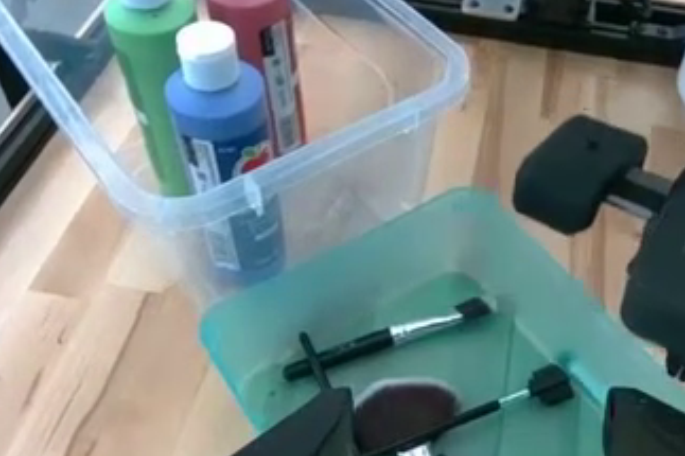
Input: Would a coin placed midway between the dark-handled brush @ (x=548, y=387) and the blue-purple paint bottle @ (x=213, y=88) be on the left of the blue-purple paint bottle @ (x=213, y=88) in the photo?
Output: no
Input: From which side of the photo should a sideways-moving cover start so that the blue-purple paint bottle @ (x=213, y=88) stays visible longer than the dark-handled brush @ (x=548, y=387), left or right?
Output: right
